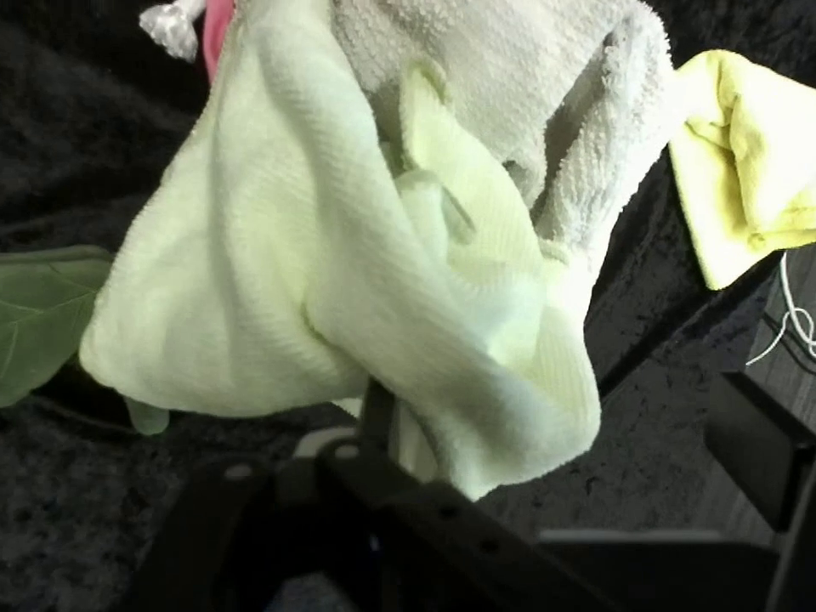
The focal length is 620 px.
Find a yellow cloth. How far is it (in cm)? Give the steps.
Position in the image: (782, 161)
Edge pixels: (753, 265), (760, 65)
Apparent size = √((760 − 753)² + (265 − 65)²) = 200 px
Actual size ≈ 15.0 cm
Depth = focal length × actual size ÷ apparent size = 620 × 15.0 ÷ 200 = 46.5 cm
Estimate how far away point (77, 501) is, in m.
0.313
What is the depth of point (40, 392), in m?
0.298
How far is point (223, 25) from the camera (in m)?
0.277
